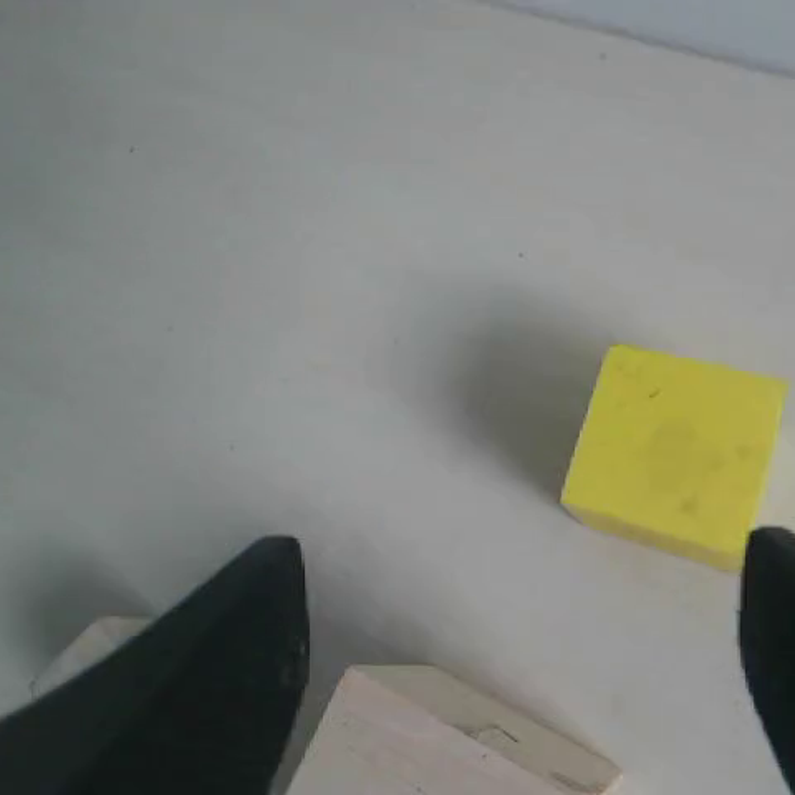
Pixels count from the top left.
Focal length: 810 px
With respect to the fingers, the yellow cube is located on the right.
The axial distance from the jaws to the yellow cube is 143 mm.
